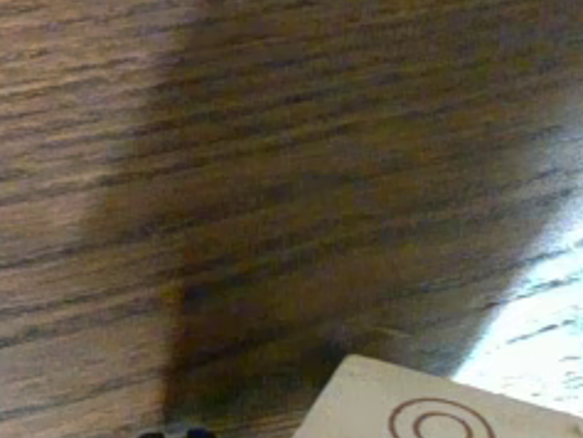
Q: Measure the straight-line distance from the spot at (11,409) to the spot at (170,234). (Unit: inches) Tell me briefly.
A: It's about 1.1 in.
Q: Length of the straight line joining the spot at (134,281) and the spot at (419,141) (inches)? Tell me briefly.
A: I get 1.4 in.
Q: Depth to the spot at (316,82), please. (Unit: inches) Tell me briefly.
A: Estimated at 3.4 in.
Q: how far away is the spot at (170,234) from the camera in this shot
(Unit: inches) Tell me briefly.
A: 3.5 in, roughly.
